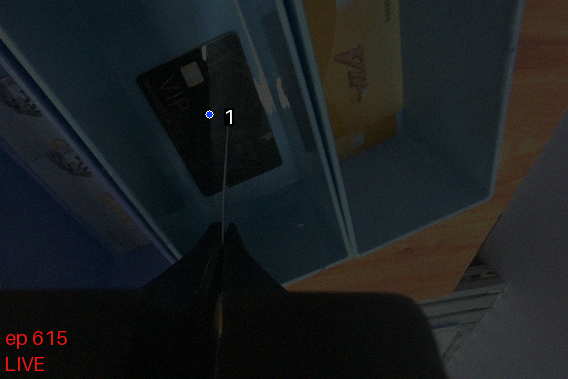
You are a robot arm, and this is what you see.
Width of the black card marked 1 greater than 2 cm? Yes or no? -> Yes.
